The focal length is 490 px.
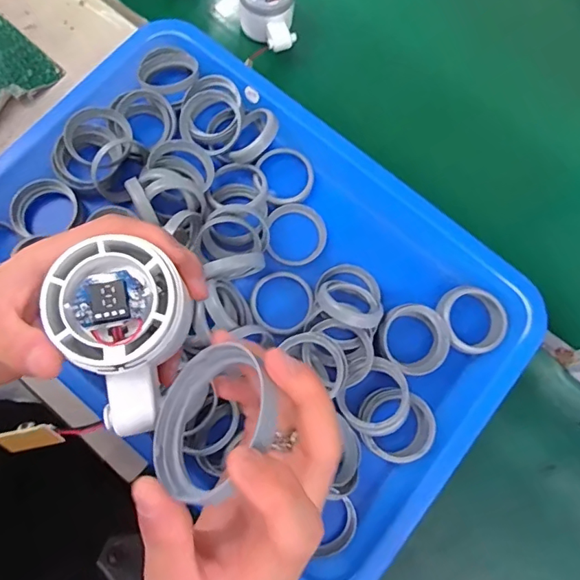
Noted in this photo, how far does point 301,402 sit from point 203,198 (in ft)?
0.980

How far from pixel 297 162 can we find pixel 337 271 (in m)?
0.121

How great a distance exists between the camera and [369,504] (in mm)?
427

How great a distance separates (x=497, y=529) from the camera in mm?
443

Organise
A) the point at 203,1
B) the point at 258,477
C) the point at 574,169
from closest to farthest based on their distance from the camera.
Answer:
the point at 258,477, the point at 574,169, the point at 203,1

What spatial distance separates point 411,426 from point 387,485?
5.4cm

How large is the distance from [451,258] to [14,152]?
42.1 centimetres

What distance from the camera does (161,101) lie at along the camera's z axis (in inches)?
18.07

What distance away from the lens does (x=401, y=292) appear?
0.490 meters

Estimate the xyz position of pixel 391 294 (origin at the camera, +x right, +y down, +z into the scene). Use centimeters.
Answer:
(9.9, 0.4, 49.2)

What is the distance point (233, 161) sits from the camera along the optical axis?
462 millimetres

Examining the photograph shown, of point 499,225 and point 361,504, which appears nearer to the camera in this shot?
point 361,504

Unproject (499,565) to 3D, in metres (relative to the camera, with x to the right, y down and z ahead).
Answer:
(0.176, 0.231, 0.433)

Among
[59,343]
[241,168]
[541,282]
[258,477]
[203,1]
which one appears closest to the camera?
[258,477]

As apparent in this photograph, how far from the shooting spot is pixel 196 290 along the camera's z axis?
9.47 inches

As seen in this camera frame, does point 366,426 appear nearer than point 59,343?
No

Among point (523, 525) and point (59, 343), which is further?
point (523, 525)

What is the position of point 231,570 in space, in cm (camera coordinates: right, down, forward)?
(-2.2, 10.6, 19.0)

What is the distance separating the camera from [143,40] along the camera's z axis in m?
0.466

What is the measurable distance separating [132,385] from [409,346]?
0.310 meters

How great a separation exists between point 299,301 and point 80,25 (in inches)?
15.00

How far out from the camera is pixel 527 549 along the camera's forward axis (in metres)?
0.436

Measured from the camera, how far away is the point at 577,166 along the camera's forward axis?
0.805 meters
